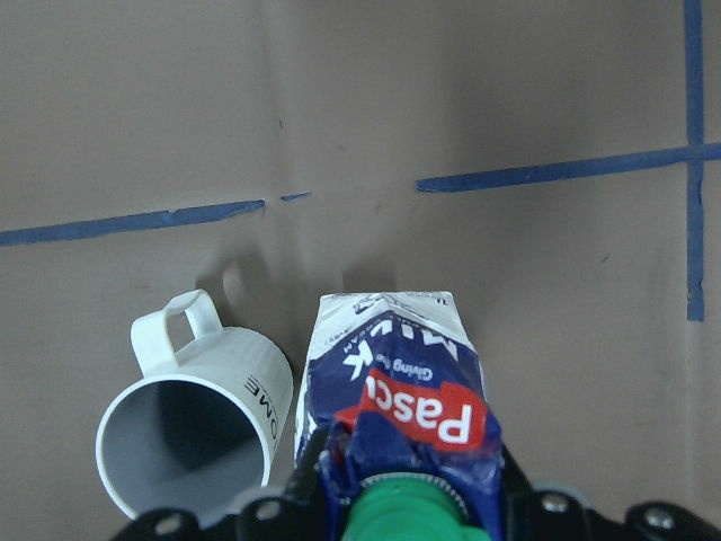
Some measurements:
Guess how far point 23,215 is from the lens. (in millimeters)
320 millimeters.
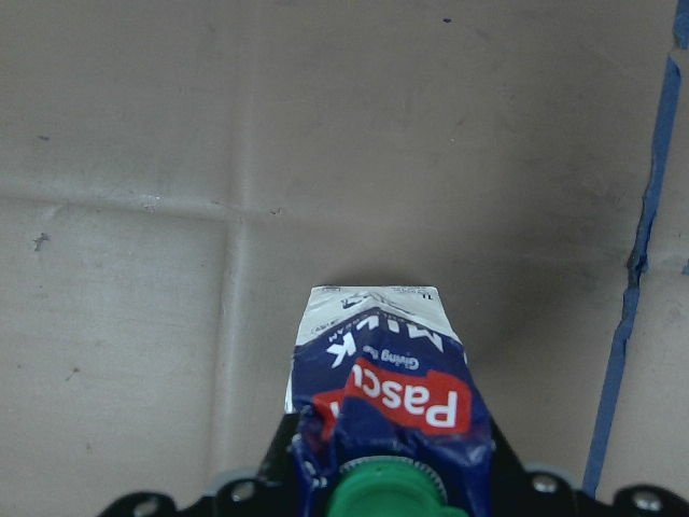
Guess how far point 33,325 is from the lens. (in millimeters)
311 millimeters.
